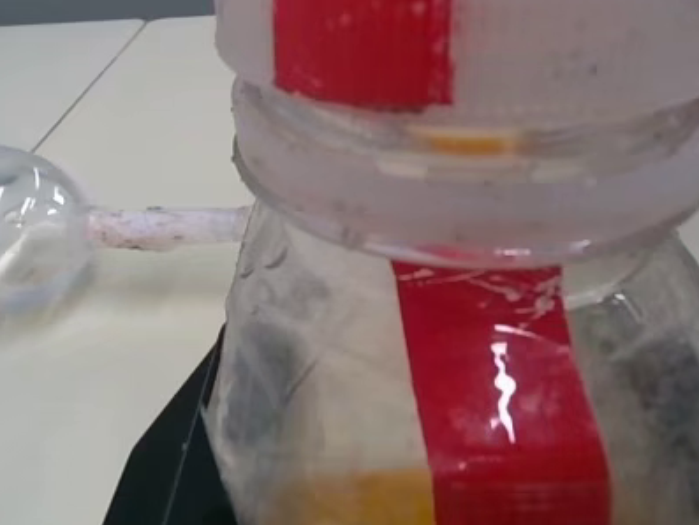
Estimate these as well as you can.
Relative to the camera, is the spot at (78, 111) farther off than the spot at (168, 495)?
yes
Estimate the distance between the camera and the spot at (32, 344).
27.6 centimeters.
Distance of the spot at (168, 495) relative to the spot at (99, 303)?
Around 24.5 centimeters, point to point.
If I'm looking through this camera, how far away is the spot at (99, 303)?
It's 29.2 centimeters away.
